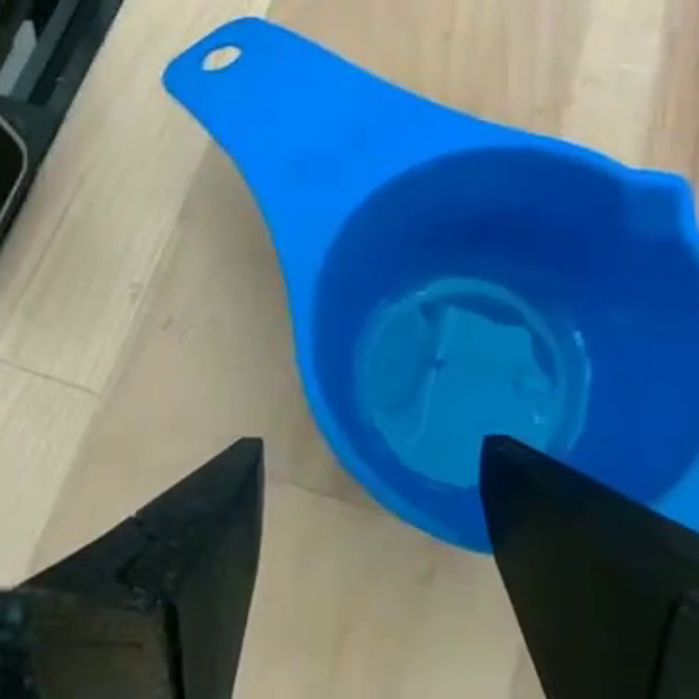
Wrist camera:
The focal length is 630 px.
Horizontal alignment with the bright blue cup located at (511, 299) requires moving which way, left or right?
right
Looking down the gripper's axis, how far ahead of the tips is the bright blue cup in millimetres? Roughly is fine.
61
